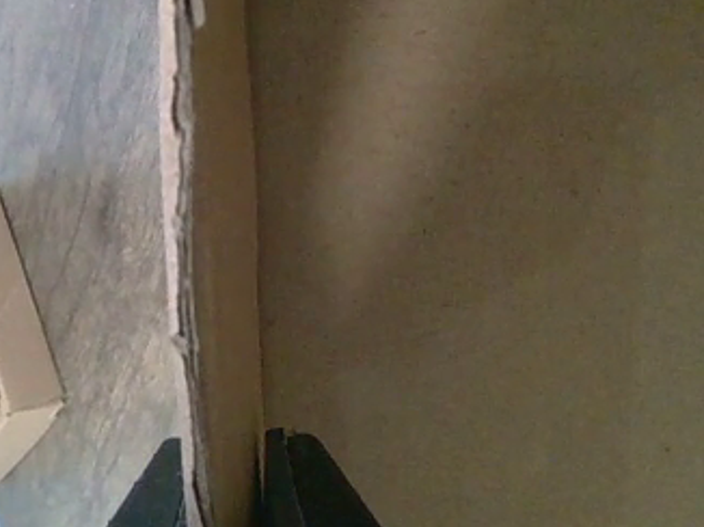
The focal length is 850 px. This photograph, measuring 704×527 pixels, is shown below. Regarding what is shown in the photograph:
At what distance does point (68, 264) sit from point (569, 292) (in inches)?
12.36

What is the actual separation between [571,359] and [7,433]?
38.6 cm

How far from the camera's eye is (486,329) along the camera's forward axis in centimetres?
14.3

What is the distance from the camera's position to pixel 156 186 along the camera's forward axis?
0.320m

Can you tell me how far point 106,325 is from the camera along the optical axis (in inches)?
14.96

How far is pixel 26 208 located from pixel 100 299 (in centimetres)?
9.2

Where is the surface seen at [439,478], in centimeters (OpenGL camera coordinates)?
(1.4, -3.4, -14.4)

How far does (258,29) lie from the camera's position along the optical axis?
126mm

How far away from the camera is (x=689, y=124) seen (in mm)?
145

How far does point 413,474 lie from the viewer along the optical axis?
14.3 centimetres

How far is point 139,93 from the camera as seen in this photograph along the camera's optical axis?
0.317 m

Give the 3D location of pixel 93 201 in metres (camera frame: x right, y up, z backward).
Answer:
(-0.115, 0.027, -0.367)

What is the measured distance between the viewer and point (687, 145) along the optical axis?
0.146 meters

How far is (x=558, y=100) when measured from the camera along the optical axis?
140 millimetres

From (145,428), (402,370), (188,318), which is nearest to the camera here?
(188,318)

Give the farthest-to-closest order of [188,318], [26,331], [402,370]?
[26,331] > [402,370] > [188,318]

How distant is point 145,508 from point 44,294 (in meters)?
0.391

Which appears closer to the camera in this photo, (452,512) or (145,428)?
(452,512)

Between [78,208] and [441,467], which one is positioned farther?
[78,208]

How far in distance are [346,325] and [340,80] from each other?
3.8cm

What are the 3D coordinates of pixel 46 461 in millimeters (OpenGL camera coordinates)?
(-176, -114, -480)

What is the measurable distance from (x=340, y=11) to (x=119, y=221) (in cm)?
24.3
